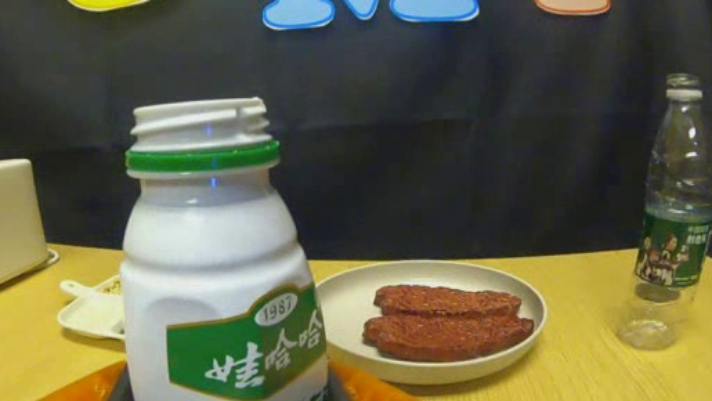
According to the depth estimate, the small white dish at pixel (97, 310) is 0.36 metres from the camera.
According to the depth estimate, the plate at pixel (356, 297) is 0.40 metres from the camera.
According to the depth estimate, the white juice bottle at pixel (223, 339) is 0.09 metres from the camera.
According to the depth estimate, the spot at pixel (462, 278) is 0.43 metres from the camera.
